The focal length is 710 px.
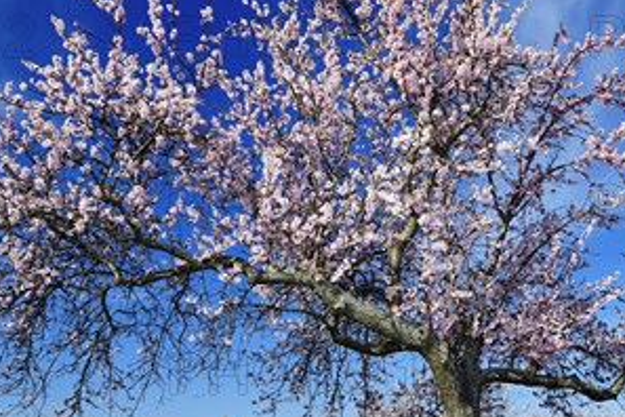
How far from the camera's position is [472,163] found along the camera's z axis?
354 inches

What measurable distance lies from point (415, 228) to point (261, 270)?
84.4 inches

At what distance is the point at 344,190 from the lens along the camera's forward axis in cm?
900

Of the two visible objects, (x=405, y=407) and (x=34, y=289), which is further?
(x=405, y=407)

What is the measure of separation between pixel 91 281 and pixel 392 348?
14.0 ft

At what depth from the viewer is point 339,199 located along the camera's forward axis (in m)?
9.86

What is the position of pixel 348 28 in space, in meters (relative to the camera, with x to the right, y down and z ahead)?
(0.56, -2.66, 10.77)

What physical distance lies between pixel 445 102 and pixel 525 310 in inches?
122

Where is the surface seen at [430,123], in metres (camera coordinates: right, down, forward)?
(1.51, -1.08, 8.99)

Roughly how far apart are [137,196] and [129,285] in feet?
4.14

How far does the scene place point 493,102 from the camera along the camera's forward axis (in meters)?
9.50

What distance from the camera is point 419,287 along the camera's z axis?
346 inches

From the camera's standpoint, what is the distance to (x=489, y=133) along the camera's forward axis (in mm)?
9470

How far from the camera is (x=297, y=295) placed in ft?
37.1

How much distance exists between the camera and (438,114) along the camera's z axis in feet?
30.8

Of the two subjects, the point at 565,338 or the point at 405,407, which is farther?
the point at 405,407

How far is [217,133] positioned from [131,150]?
126 cm

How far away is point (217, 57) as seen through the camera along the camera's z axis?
34.1 feet

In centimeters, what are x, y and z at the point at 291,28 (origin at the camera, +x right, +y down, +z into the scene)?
(-29, -269, 1094)

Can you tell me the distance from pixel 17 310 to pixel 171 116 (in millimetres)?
3237
